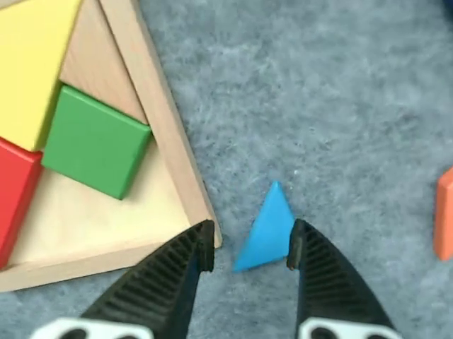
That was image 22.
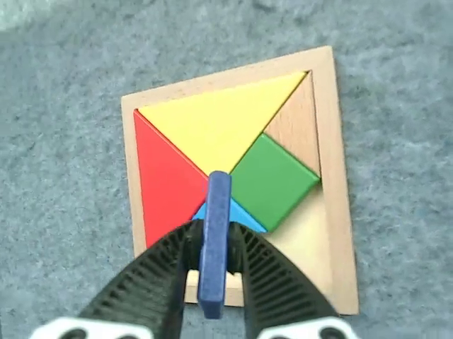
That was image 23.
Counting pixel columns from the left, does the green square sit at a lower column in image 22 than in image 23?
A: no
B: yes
B: yes
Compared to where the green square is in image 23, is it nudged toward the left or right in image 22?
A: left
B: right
A: left
